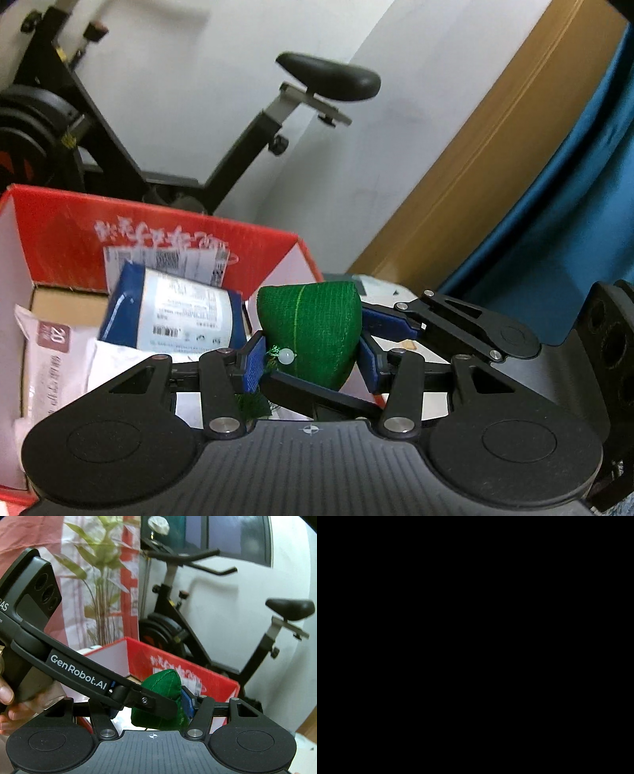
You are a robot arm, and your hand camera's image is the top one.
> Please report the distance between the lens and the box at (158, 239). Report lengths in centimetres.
24 centimetres.
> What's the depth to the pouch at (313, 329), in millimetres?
131 millimetres.
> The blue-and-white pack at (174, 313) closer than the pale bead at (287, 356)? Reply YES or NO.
NO.
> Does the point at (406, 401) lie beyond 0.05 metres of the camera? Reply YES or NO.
YES.
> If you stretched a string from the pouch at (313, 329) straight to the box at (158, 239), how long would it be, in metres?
0.19 metres.
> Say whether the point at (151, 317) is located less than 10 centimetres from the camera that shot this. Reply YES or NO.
NO.
